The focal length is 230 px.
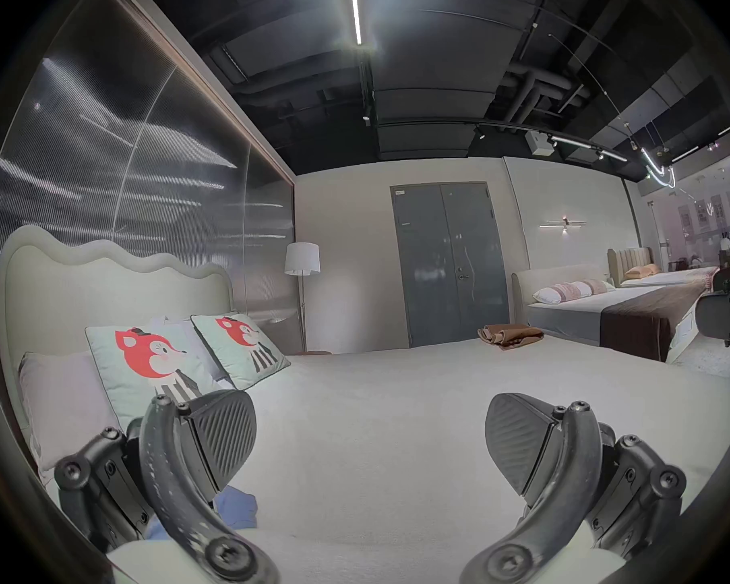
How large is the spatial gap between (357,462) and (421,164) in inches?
136.11

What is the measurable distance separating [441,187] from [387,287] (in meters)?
1.62

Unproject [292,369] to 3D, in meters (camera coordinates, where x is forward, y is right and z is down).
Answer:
(1.102, -0.375, 0.396)

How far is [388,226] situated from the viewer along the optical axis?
2.95 m

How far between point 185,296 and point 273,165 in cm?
215.4

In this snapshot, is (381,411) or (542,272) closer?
(381,411)

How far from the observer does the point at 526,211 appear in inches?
107.72

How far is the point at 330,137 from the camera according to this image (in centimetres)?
307.9

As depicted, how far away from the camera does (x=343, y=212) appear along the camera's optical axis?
118.91 inches

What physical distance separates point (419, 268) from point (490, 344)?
192.8cm

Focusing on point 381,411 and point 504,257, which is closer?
point 381,411

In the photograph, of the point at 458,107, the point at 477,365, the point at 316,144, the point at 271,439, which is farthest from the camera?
the point at 316,144

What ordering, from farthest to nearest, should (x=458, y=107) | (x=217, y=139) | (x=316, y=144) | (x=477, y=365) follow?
(x=316, y=144)
(x=458, y=107)
(x=217, y=139)
(x=477, y=365)

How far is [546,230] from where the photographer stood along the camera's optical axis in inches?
105.78

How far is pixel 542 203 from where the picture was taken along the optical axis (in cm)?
269.6

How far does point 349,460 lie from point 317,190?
3316 mm

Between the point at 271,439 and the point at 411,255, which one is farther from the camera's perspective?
the point at 411,255

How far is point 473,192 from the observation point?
2.84 meters

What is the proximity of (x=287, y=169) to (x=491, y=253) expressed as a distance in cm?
305.3

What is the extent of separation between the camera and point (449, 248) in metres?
2.87

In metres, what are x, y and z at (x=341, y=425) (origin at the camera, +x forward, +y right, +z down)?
(0.525, -0.063, 0.342)

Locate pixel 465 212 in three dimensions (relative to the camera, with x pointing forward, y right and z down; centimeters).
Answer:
(285.5, 139.2, -110.8)

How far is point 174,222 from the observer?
1.03 m
